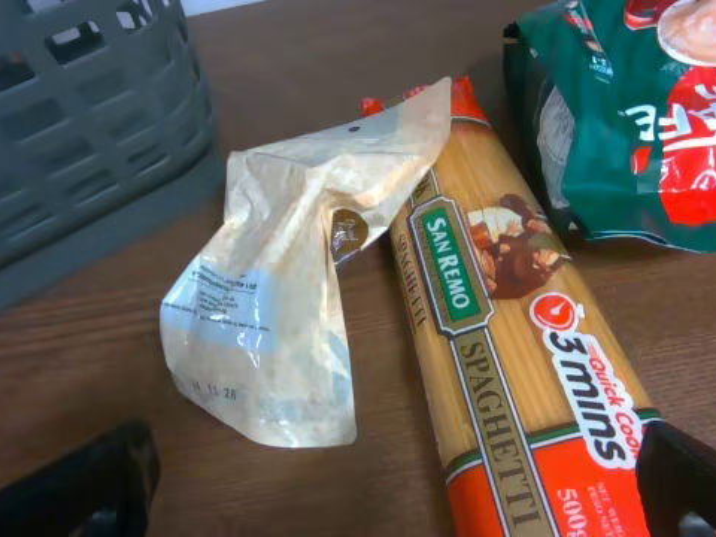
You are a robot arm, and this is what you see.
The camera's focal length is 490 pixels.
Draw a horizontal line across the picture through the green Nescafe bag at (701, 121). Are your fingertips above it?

No

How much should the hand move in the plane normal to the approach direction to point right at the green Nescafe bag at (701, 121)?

15 centimetres to the right and 4 centimetres up

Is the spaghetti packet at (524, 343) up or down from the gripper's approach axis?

Down

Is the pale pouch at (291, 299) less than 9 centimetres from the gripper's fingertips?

No

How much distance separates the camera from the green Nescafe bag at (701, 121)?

Roughly 23 centimetres

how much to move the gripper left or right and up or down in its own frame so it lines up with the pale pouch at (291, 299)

5 centimetres to the left and 3 centimetres down

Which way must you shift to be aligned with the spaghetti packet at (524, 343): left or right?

Right

